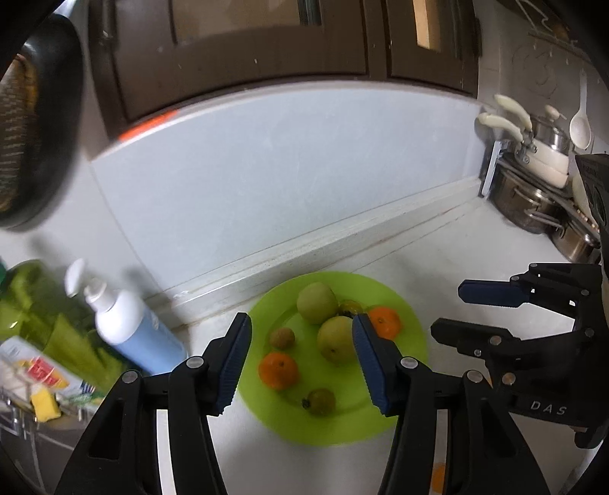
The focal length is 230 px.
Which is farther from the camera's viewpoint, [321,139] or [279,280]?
[279,280]

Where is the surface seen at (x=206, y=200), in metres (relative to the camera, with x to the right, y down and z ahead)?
(-0.099, -0.061, 0.225)

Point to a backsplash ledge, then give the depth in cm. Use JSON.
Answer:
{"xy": [305, 244], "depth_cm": 32.3}

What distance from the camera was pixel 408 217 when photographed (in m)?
0.381

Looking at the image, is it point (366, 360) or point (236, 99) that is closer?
point (366, 360)

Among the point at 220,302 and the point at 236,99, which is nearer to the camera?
the point at 236,99

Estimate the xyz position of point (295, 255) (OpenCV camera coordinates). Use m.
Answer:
(-0.007, -0.004, 0.318)

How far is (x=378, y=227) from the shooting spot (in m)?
0.358

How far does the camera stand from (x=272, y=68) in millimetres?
216

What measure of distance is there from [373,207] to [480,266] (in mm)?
220

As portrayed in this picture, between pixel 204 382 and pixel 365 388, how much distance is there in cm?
20.0

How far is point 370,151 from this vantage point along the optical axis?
10.94 inches

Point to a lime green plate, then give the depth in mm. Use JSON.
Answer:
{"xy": [413, 345], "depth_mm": 231}

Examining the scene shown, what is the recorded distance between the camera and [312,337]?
26.8cm

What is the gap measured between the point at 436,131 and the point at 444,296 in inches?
10.64

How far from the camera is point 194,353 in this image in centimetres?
26.5

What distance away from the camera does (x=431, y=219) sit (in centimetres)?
41.8

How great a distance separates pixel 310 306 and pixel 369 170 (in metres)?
0.198

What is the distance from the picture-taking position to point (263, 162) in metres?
0.229
